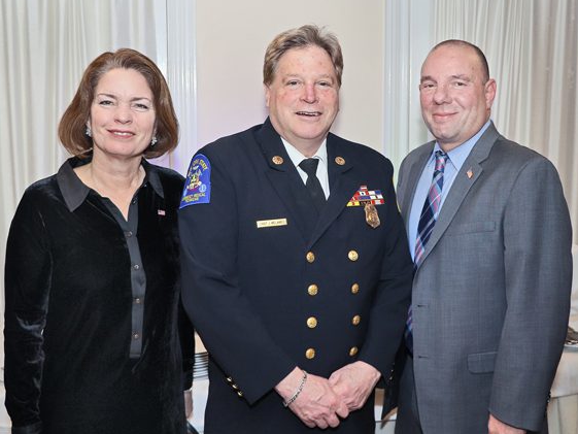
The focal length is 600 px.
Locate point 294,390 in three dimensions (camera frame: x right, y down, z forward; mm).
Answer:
(14, 481, 1666)

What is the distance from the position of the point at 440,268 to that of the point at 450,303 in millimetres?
111

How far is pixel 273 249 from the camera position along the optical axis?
1736mm

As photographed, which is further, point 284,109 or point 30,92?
point 30,92

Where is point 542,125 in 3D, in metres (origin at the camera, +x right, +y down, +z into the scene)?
(1.58, -0.57, 3.74)

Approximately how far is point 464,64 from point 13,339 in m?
1.63

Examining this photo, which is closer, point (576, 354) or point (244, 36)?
point (576, 354)

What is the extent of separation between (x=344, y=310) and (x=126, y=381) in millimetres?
674

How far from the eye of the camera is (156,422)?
1.82m

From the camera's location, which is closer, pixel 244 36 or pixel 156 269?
pixel 156 269

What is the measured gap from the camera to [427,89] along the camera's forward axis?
2.05 meters

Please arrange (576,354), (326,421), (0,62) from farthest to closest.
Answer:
(0,62), (576,354), (326,421)

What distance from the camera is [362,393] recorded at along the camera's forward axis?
1.78 metres

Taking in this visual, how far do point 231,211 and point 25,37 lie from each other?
7.15 feet

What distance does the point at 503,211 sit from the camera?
1786 millimetres

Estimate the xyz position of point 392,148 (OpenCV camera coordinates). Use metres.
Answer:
(0.61, -0.40, 3.54)

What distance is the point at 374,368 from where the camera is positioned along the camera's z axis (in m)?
1.81

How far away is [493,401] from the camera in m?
1.81

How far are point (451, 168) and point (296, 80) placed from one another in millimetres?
618

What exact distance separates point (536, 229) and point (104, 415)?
1.36 meters

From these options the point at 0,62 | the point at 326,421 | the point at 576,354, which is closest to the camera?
the point at 326,421

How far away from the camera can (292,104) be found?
70.9 inches

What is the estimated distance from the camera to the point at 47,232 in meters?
1.69
